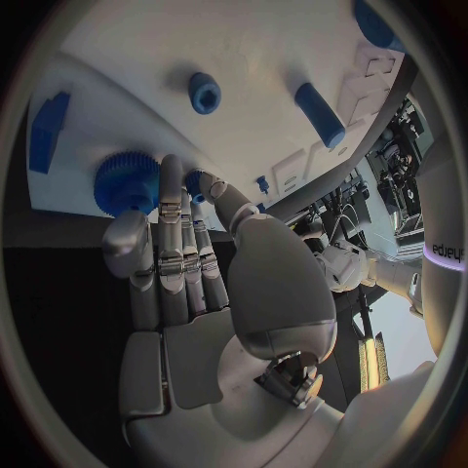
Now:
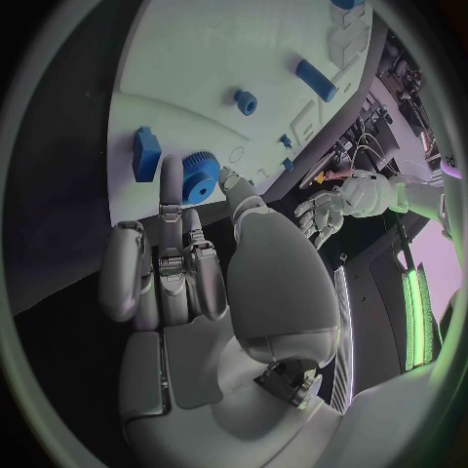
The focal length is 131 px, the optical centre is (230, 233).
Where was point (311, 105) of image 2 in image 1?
[300, 155]
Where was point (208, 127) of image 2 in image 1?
[152, 122]
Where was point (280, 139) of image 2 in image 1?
[256, 180]
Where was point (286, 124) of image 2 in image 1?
[267, 164]
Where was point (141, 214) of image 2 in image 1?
[65, 207]
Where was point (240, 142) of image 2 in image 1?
[201, 163]
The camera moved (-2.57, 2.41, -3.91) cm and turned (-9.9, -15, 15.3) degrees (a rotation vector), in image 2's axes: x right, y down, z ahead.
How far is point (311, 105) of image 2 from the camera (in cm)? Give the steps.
In image 1: (300, 155)
Lens distortion: too large to triangulate
Depth by eye ≈ 14.6 cm
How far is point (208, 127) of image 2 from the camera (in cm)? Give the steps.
In image 1: (152, 122)
Lens distortion: too large to triangulate
Depth by eye ≈ 10.3 cm
